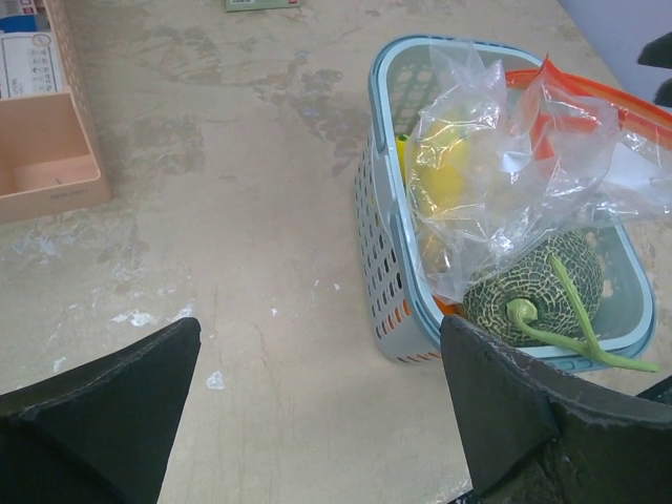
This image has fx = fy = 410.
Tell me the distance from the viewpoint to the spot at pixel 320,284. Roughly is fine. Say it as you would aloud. Four hundred thirty-five millimetres
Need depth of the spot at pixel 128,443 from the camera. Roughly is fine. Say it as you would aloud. Ninety-six millimetres
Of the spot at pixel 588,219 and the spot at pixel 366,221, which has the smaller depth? The spot at pixel 588,219
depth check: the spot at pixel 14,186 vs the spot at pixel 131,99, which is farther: The spot at pixel 131,99
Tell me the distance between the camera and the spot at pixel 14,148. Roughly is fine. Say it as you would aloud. Three hundred eighty-four millimetres
